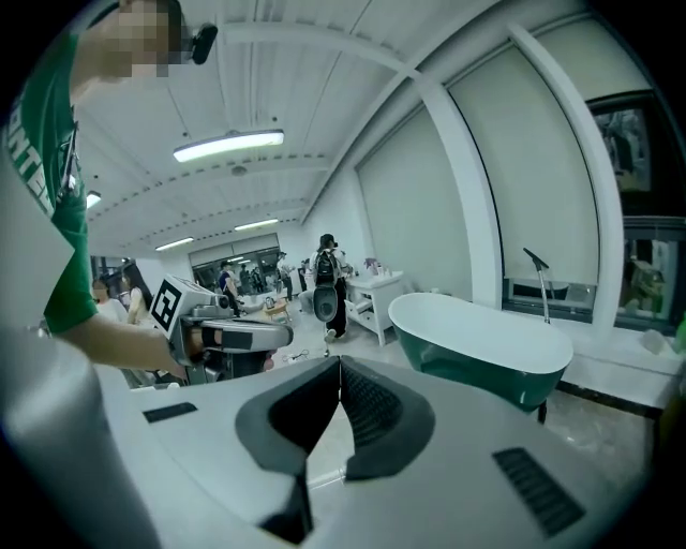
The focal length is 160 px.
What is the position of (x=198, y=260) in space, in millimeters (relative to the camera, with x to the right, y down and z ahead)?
(-4184, -532, 3797)

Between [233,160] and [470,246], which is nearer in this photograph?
[470,246]

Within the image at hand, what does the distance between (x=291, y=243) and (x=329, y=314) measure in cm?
313.5

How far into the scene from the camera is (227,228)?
3.86m

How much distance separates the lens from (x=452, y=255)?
141.2 cm

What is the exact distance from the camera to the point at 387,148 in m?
1.72

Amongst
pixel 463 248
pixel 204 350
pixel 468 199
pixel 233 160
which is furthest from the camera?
pixel 233 160

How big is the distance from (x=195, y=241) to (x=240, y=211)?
1.80 m

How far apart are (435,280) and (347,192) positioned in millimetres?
1948

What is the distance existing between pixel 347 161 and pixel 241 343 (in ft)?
9.40

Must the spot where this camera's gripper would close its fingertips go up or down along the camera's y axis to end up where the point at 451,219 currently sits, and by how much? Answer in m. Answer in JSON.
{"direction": "up", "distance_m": 0.617}

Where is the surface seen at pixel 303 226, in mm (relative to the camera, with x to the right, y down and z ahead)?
(-1104, -1481, 4465)

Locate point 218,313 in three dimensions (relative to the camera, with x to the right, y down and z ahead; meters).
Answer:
(-0.171, 0.049, 0.188)

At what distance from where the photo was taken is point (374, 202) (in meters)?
2.26

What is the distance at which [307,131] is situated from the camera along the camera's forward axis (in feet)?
5.47

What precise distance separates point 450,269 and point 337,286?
1343 millimetres

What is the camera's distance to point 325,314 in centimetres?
192.4

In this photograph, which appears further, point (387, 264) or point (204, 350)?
point (387, 264)

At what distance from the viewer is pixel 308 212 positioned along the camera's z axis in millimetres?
4219

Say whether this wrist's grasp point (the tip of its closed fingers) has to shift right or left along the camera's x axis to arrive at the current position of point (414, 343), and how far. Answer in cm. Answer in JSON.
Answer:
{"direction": "right", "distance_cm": 46.6}

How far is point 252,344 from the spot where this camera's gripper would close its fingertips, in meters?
0.10

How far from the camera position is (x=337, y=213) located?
3.08 meters

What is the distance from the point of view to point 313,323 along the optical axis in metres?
3.05

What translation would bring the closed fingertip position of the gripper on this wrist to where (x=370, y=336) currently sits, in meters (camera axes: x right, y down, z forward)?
(0.397, 0.753, 2.050)

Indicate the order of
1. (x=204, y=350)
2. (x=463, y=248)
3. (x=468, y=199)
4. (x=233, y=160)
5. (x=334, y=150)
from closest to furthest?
(x=204, y=350) < (x=468, y=199) < (x=463, y=248) < (x=233, y=160) < (x=334, y=150)

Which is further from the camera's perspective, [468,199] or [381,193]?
[381,193]

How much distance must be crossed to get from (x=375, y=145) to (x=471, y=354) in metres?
2.51
